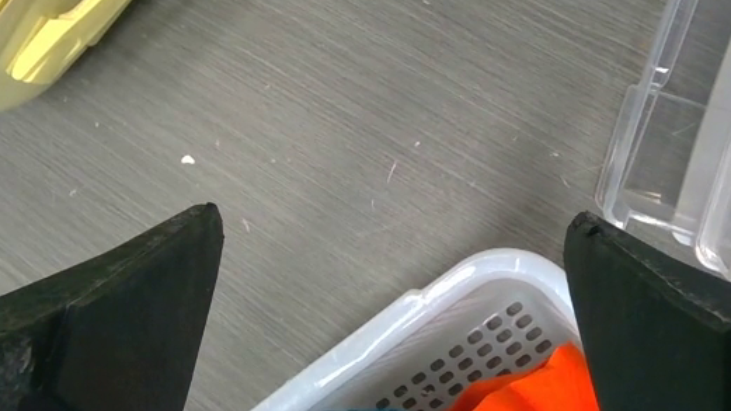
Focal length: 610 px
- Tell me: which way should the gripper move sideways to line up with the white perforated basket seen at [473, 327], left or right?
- Right
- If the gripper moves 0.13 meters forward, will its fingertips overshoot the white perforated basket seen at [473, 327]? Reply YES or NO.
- YES
